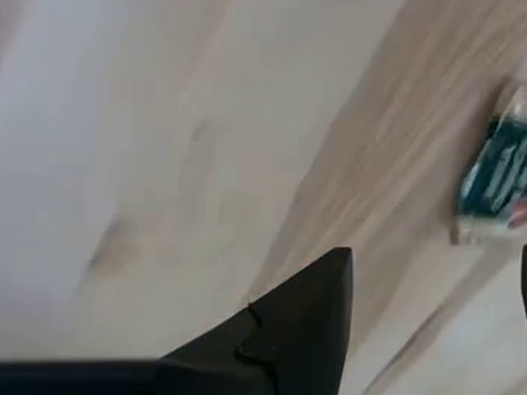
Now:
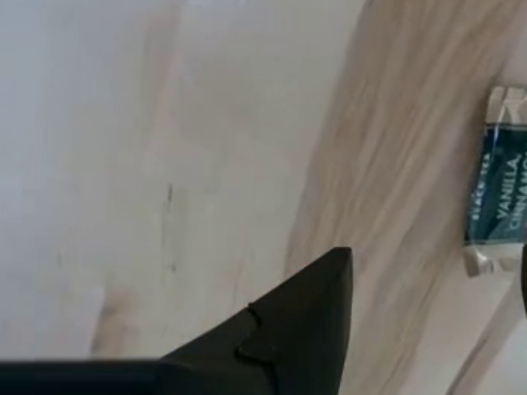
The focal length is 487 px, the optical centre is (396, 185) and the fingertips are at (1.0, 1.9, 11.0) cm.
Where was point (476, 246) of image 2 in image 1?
[462, 220]
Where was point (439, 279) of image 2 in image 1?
[422, 244]
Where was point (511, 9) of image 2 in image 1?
out of view
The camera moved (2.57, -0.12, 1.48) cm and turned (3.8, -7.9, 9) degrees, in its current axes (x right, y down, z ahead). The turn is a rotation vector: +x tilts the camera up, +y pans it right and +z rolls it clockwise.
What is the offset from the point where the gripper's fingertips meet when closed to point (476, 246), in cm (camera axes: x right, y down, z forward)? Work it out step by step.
In image 1: (462, 220)
Lens distortion: small
Corrected for the turn = (462, 220) rotated by (-3.8, 7.9, -9) degrees = (540, 238)
Parallax in x = 540 − 476 = 64 px
Pixels from centre = 540 − 396 = 144 px
Depth = (focal length × move right − pixels from centre × move ahead) / parallax = (487 × 2.57 − 144 × 1.48) / 64 = (1251.59 − 213.12) / 64 = 1038.47 / 64 = 16.2 cm
Right of the camera = (x − centre x) × depth / focal length = (476 − 396) × 16.2 / 487 = 2.7 cm
Down from the camera = (y − centre y) × depth / focal length = (246 − 185) × 16.2 / 487 = 2.0 cm
From the fingertips = (right, down, depth) − fingertips = (2.7, 2.0, 16.2) − (1.0, 1.9, 11.0) = (1.7, 0.1, 5.2) cm
Between the fingers? no
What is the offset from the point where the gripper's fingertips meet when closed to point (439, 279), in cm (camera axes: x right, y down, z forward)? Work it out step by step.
In image 1: (422, 244)
Lens distortion: small
Corrected for the turn = (422, 244) rotated by (-3.8, 7.9, -9) degrees = (502, 268)
Parallax in x = 502 − 439 = 63 px
Pixels from centre = 502 − 396 = 106 px
Depth = (focal length × move right − pixels from centre × move ahead) / parallax = (487 × 2.57 − 106 × 1.48) / 63 = (1251.59 − 156.88) / 63 = 1094.71 / 63 = 17.4 cm
Right of the camera = (x − centre x) × depth / focal length = (439 − 396) × 17.4 / 487 = 1.5 cm
Down from the camera = (y − centre y) × depth / focal length = (279 − 185) × 17.4 / 487 = 3.4 cm
From the fingertips = (right, down, depth) − fingertips = (1.5, 3.4, 17.4) − (1.0, 1.9, 11.0) = (0.5, 1.5, 6.4) cm
Between the fingers? no
